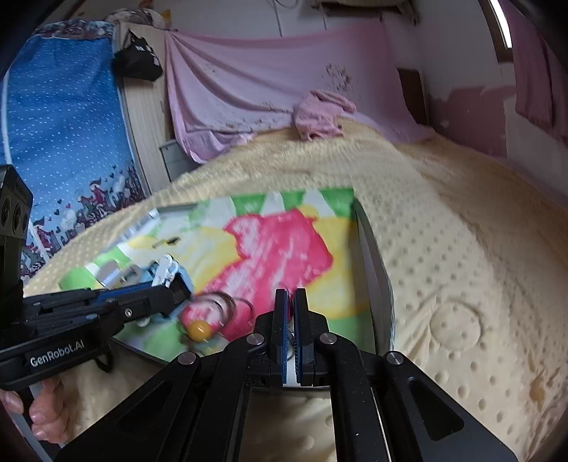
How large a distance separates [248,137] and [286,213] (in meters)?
0.986

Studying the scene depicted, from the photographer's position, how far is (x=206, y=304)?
0.599 ft

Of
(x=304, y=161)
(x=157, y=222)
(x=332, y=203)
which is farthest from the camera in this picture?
(x=304, y=161)

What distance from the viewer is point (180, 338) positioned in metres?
0.152

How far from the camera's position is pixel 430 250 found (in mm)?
208

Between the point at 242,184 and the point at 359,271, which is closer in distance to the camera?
the point at 359,271

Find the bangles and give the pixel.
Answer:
(220, 306)

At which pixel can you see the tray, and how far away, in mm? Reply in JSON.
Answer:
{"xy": [373, 256], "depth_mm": 185}

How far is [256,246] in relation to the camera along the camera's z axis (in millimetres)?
265

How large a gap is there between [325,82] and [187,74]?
1004mm

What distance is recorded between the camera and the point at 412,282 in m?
0.178

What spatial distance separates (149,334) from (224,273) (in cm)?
10.4

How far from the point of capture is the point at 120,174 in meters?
0.886

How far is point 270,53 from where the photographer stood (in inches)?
47.26

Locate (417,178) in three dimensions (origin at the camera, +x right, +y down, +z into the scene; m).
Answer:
(0.304, -0.122, 0.422)

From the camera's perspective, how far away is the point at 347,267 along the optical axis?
209mm

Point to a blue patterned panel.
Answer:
(67, 134)

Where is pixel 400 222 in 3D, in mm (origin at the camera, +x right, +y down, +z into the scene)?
(154, -13, 263)

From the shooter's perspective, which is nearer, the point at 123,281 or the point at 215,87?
the point at 123,281

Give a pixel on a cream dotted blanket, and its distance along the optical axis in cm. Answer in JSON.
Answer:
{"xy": [462, 284], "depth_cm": 15.6}

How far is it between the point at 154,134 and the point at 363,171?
140.2 cm

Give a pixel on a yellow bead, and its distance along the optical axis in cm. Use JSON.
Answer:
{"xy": [199, 329], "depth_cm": 13.6}
